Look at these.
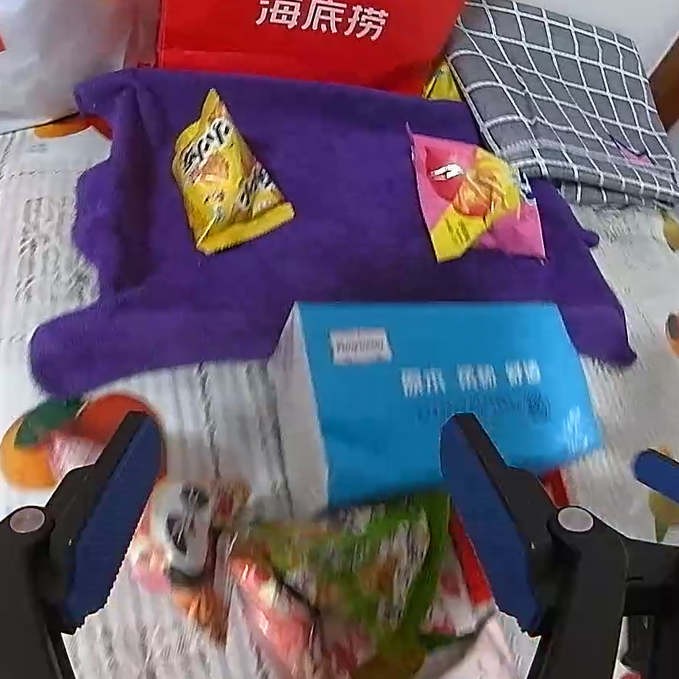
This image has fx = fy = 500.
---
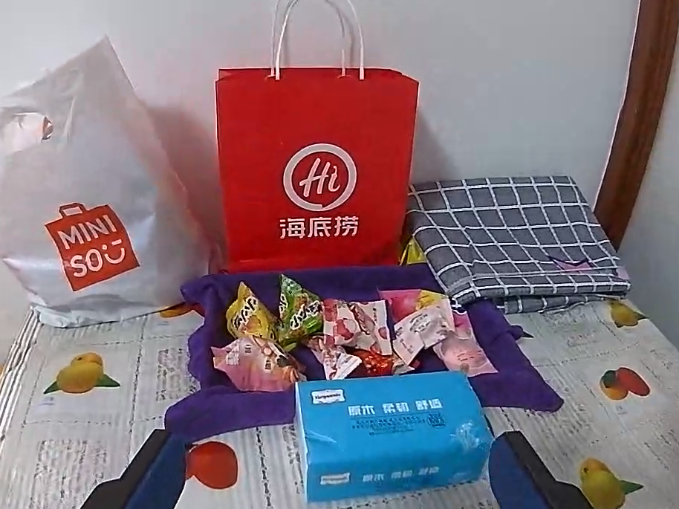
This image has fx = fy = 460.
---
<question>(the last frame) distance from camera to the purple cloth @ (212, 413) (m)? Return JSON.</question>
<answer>{"value_m": 0.388}</answer>
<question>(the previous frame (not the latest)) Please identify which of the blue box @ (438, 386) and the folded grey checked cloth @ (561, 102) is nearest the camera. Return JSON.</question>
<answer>{"value": "blue box"}</answer>
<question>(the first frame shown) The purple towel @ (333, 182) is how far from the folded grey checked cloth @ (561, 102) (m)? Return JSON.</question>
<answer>{"value_m": 0.270}</answer>
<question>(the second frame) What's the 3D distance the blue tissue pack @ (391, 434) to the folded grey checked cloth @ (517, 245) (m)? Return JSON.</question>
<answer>{"value_m": 0.398}</answer>
